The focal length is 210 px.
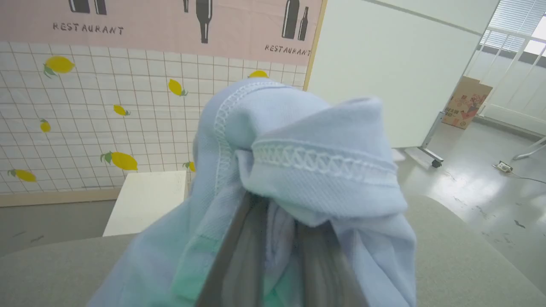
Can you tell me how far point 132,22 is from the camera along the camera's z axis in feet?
1.853

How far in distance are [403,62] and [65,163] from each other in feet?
5.280

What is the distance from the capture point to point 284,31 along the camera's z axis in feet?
2.305

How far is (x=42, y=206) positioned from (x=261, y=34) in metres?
1.069

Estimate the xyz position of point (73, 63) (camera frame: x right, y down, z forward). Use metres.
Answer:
(-0.572, -0.233, 0.570)

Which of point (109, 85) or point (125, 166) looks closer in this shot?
point (109, 85)

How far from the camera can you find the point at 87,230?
73.2 cm

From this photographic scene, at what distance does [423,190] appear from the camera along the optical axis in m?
1.286

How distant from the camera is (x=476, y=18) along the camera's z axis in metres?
1.126

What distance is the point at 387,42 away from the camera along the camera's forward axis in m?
1.039

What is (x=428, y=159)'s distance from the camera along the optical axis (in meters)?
1.623

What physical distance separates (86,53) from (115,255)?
565mm

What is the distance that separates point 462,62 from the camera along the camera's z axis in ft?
4.177

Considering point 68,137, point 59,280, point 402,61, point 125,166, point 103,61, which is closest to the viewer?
point 59,280

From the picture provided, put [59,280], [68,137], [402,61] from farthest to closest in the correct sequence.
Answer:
[402,61] > [68,137] > [59,280]

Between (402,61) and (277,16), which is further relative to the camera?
(402,61)

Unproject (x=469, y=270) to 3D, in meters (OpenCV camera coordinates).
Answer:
(0.433, 0.277, 0.429)

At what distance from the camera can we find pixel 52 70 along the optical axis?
0.562 m

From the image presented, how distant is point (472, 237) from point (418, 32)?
1025mm

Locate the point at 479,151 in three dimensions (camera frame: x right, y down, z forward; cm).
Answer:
(195.0, 6.6, 188.1)

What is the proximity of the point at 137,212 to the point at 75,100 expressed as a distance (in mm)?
401

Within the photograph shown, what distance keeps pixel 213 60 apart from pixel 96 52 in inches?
12.84

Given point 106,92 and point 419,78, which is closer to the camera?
point 106,92
